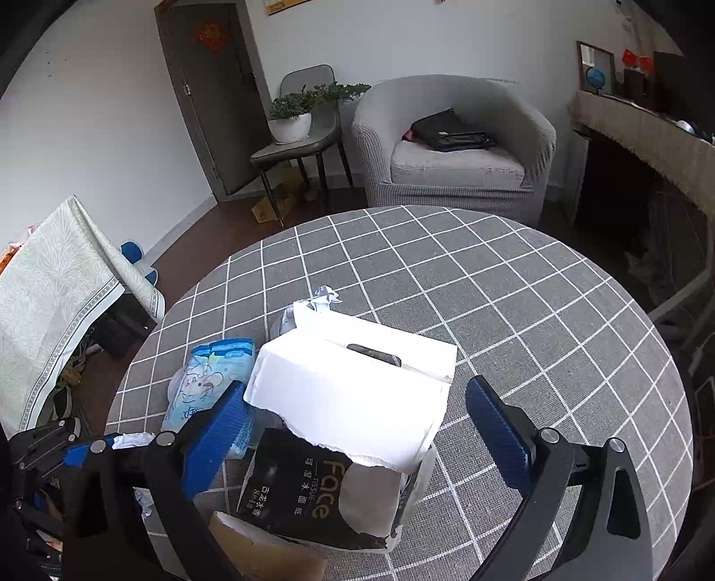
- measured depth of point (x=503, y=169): 75.4 centimetres.
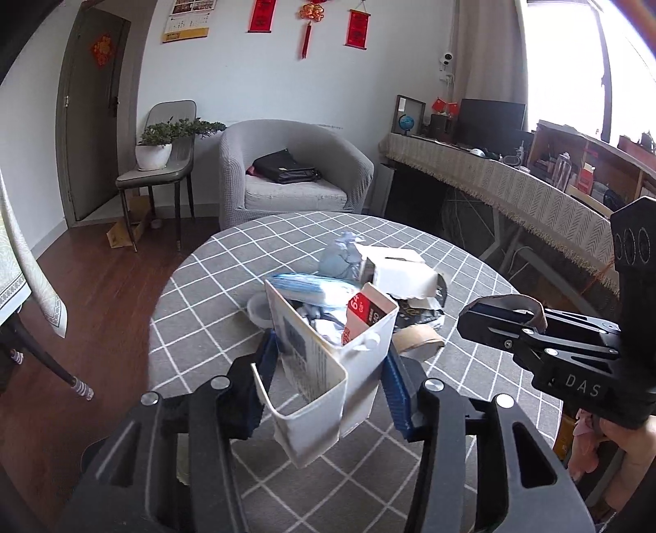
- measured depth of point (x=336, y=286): 19.3 centimetres.
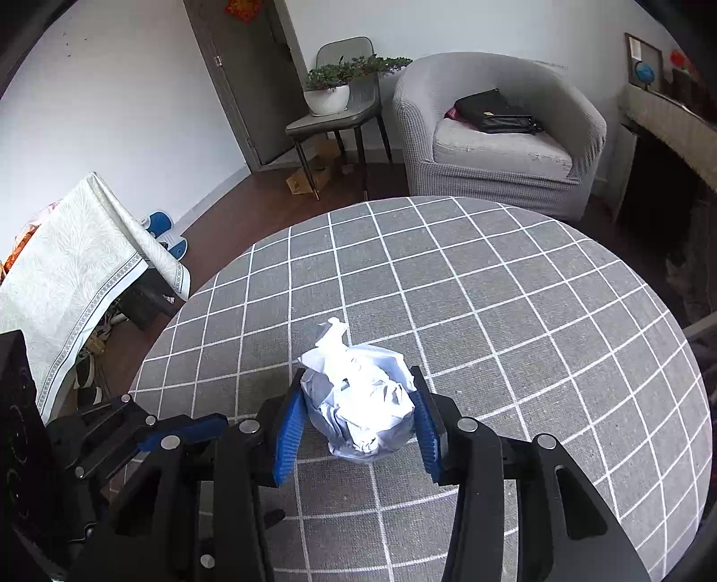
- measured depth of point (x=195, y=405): 16.2 centimetres.
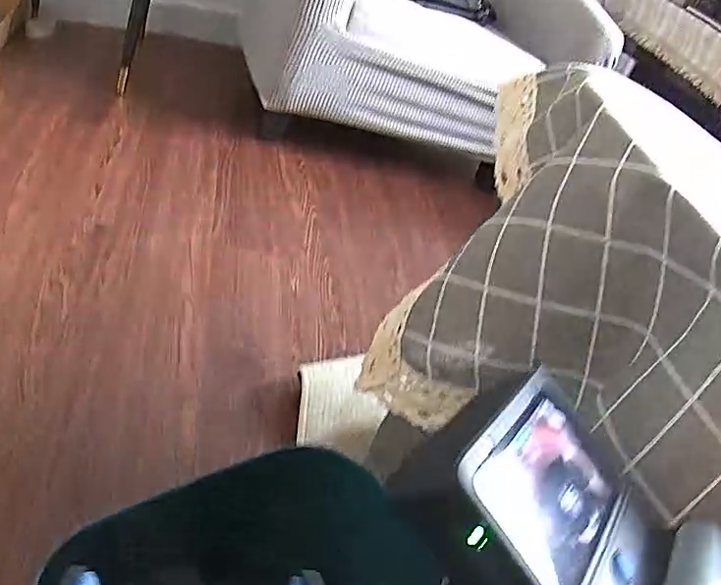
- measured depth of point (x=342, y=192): 118.0 centimetres.
